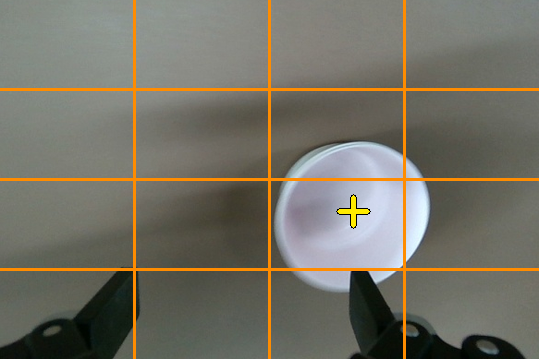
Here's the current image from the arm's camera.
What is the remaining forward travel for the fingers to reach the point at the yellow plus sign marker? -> 15.8cm
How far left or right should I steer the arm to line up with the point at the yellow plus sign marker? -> right by 8.7cm
